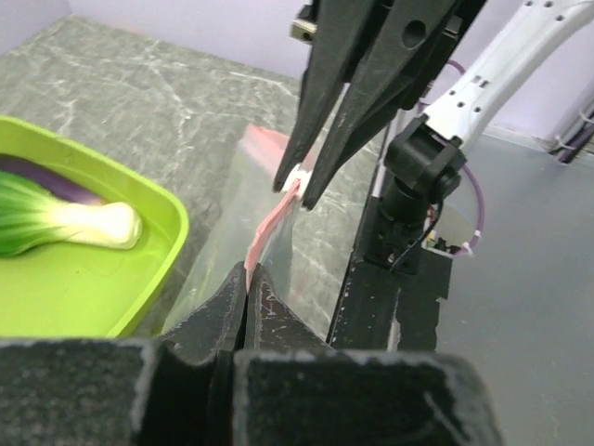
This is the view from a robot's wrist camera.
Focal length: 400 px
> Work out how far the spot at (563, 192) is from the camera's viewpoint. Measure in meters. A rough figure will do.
0.67 meters
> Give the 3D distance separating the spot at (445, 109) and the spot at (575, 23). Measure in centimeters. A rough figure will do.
14 centimeters
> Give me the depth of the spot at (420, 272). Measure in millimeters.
526 millimeters
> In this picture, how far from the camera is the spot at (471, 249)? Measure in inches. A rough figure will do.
22 inches
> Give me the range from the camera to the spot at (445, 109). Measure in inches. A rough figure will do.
18 inches
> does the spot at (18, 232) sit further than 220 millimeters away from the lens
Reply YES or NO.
YES
